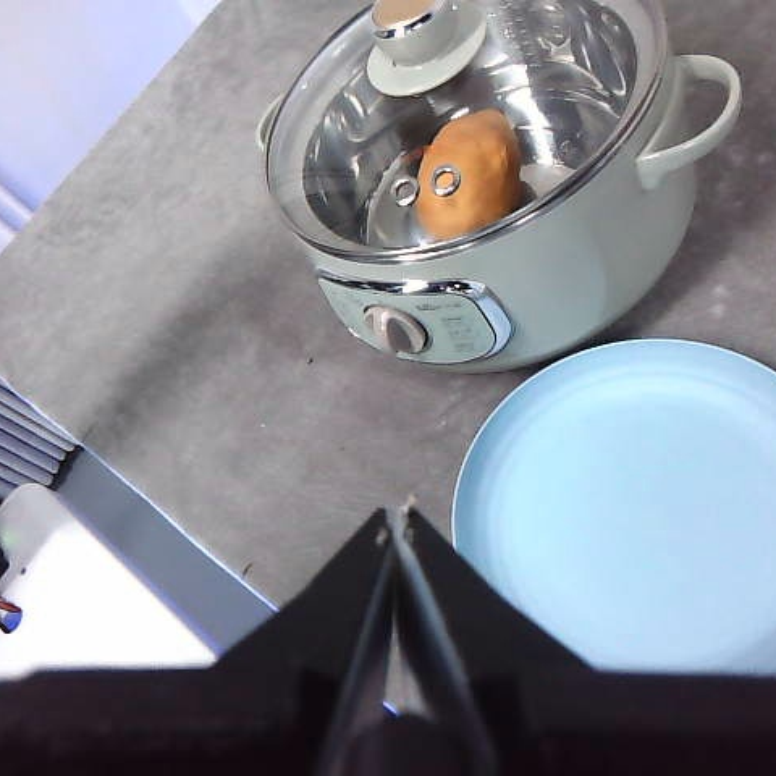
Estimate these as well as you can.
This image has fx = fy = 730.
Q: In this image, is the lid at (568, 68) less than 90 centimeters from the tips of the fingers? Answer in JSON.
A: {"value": true}
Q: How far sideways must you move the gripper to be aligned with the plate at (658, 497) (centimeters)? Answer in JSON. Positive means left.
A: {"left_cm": -14.1}
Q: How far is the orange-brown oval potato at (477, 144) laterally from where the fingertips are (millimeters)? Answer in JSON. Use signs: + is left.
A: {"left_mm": -49}
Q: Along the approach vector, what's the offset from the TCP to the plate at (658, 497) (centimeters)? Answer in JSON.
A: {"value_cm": 22.8}
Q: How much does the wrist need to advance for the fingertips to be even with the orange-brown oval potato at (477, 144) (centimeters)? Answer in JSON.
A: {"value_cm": 33.9}
